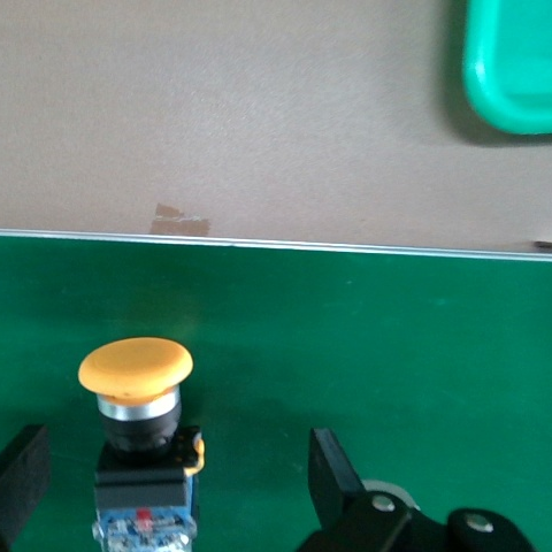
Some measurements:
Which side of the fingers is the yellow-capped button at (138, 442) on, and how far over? I'd say 1.3 centimeters left.
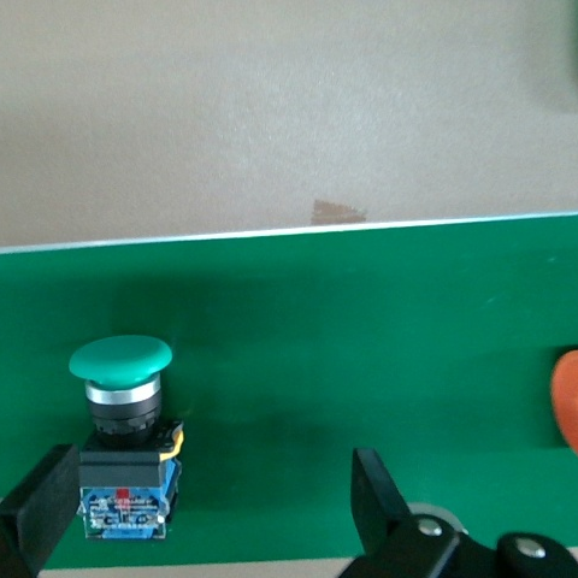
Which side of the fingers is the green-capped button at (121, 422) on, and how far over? I'd say 3.8 centimeters left.
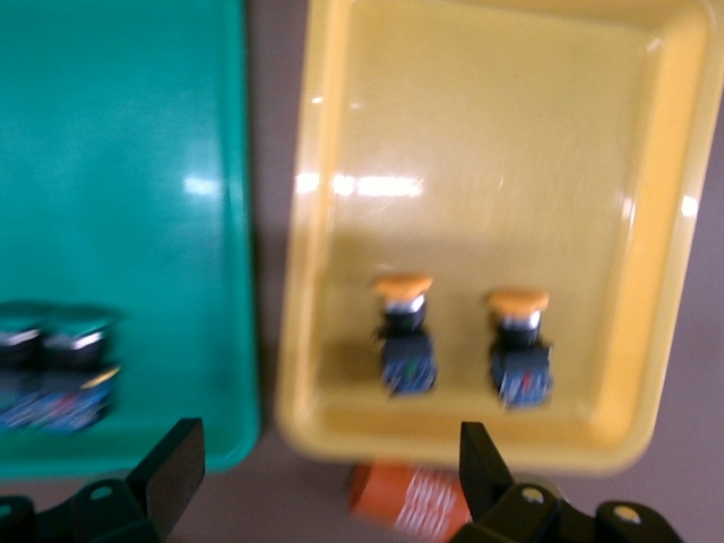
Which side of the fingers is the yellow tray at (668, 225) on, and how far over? I'd say 22.2 centimeters right.
